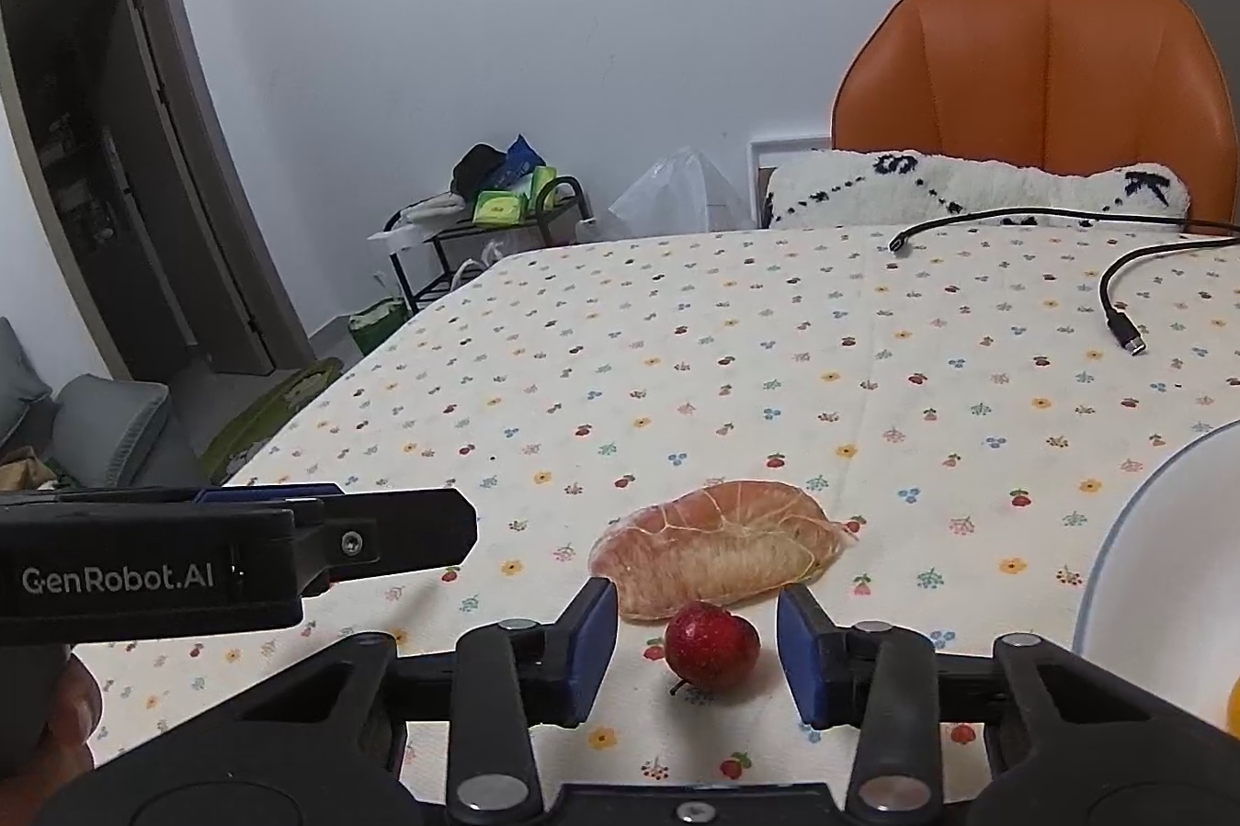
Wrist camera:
What's the camera's distance to the white plate?
Options: 0.136 m | 0.066 m
-> 0.136 m
Jaw opening for the dark red fruit seen at <713, 648>?
Options: 0.046 m | 0.025 m
-> 0.025 m
